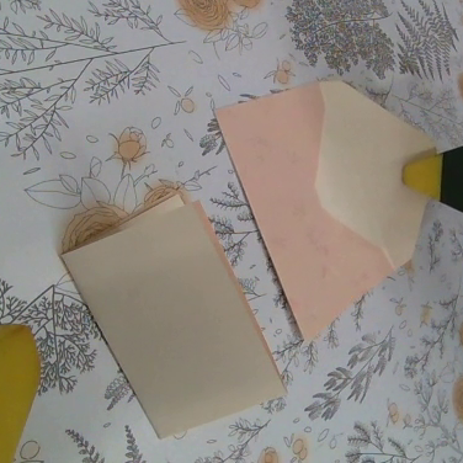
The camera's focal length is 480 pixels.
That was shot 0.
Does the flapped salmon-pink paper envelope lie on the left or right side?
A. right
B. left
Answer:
A. right
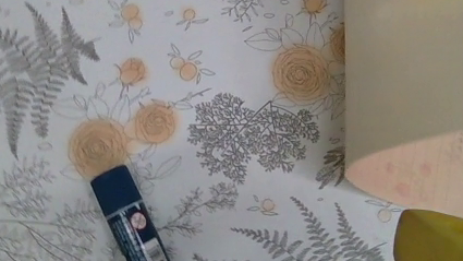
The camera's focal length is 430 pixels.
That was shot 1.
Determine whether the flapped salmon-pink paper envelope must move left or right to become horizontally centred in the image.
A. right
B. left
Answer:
B. left
